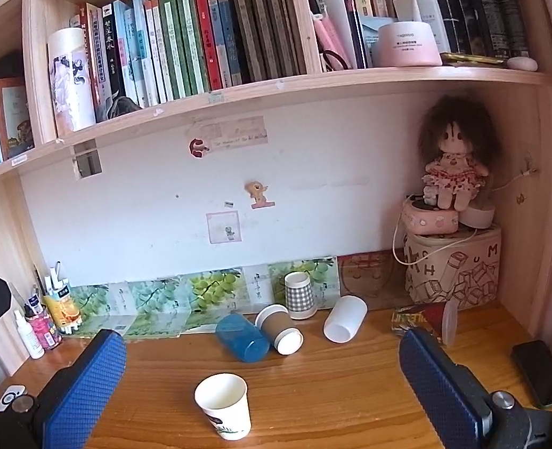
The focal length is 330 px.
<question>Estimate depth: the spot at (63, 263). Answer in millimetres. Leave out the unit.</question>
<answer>763</answer>
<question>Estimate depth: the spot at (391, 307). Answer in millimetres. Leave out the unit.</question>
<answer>665</answer>
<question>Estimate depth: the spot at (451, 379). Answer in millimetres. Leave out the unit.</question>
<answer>77</answer>
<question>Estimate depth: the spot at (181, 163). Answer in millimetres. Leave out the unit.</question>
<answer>679</answer>
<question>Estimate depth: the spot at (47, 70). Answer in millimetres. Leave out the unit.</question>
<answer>376</answer>
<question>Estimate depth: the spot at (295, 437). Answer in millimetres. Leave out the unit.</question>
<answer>392</answer>
